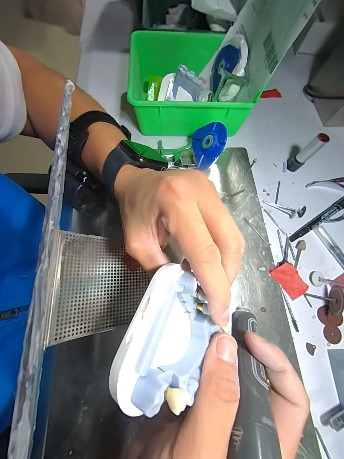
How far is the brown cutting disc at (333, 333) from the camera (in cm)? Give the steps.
Edges: (332, 325), (332, 344)
Actual size ≈ 2.2 cm
Size in the image = 344 − 325 = 19 px
Focal length ≈ 170 px
Depth = focal length × actual size ÷ size in the image = 170 × 2.2 ÷ 19 = 19.7 cm
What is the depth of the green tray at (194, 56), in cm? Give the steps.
Edges: (126, 90), (262, 90)
Actual size ≈ 21.5 cm
Size in the image = 262 − 126 = 136 px
Depth = focal length × actual size ÷ size in the image = 170 × 21.5 ÷ 136 = 26.9 cm
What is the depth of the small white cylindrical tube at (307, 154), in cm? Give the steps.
Edges: (287, 170), (327, 134)
Actual size ≈ 7.6 cm
Size in the image = √((327 − 287)² + (170 − 134)²) = 54 px
Depth = focal length × actual size ÷ size in the image = 170 × 7.6 ÷ 54 = 23.9 cm
